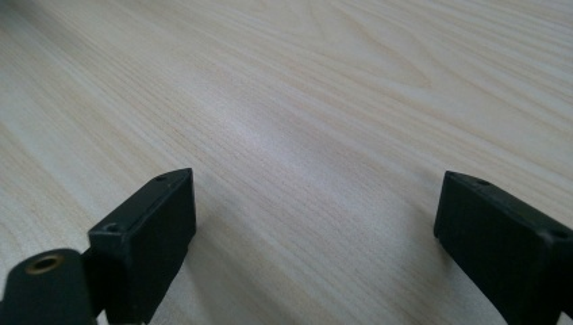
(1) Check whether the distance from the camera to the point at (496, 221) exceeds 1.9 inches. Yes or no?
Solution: Yes.
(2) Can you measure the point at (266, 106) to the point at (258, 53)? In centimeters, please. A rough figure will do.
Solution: 3 centimeters.
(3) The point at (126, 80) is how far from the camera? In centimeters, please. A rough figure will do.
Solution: 14 centimeters.
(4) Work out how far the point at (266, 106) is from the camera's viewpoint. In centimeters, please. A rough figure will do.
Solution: 13 centimeters.
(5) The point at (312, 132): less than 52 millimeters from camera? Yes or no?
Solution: No.
